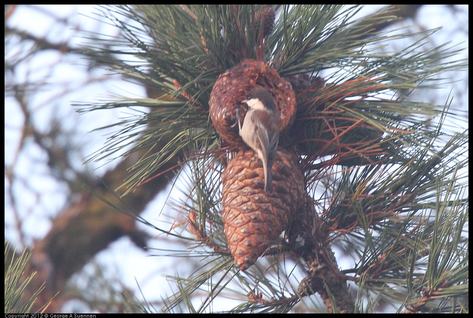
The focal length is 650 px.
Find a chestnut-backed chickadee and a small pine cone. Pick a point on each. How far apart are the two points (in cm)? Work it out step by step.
Chestnut-backed chickadee: at (261, 129), depth ≈ 66.4 cm
Small pine cone: at (258, 204), depth ≈ 66.5 cm
Difference in the image plane ≈ 7.7 cm
Depth difference = 66.5 − 66.4 = 0.1 cm
Straight-line distance = √(difference in the image plane² + depth difference²) = √(7.7² + 0.1²) = 7.7 cm
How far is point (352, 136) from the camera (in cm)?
73.0
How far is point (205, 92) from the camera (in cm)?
74.4
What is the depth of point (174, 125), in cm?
75.2
